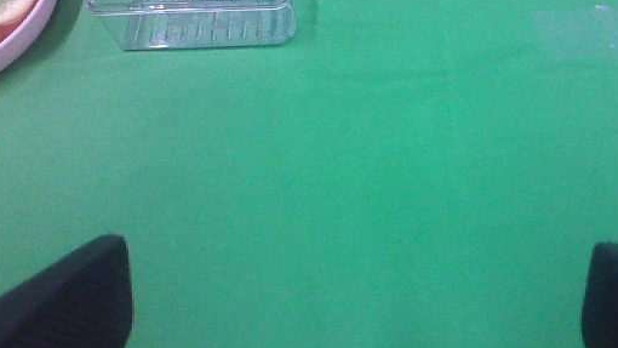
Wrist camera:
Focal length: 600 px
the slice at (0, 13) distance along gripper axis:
0.327 m
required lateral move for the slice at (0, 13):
left
